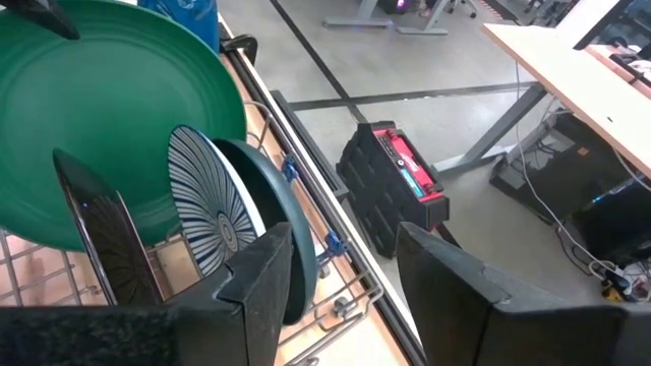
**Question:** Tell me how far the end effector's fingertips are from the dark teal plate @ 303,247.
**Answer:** 131 mm.

